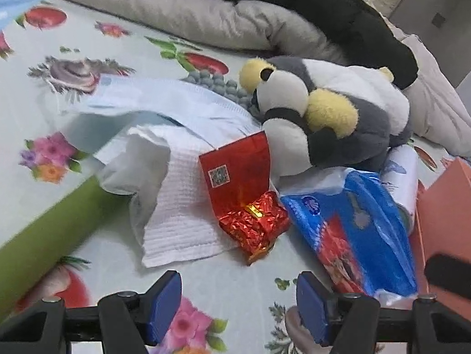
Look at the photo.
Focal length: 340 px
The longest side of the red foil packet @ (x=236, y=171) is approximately 9.4 centimetres.
